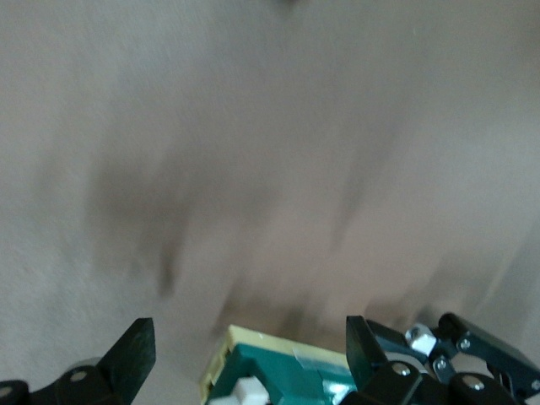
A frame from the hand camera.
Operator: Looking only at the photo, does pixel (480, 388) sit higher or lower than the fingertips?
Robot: Pixel (480, 388) is lower in the photo.
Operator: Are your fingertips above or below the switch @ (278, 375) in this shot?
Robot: The fingertips appear above the switch @ (278, 375) in the shot.
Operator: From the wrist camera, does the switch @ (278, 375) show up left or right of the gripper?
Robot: It's right for the switch @ (278, 375).
